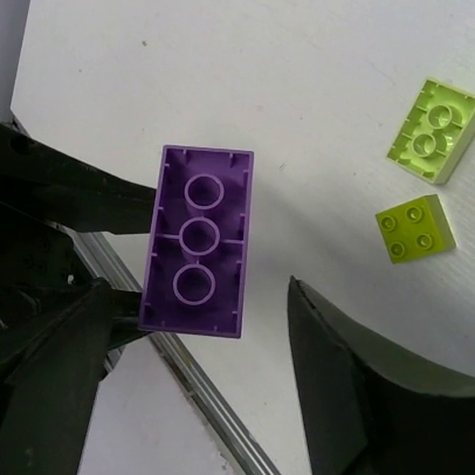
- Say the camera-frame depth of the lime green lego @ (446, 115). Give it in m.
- ~0.24 meters
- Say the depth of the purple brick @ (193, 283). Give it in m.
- ~0.15 meters
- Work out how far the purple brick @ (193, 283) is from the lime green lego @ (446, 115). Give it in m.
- ~0.18 meters
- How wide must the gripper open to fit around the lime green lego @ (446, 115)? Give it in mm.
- ~35 millimeters
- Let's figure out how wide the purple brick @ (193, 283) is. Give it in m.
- ~0.03 meters
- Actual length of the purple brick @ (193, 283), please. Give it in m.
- ~0.06 meters
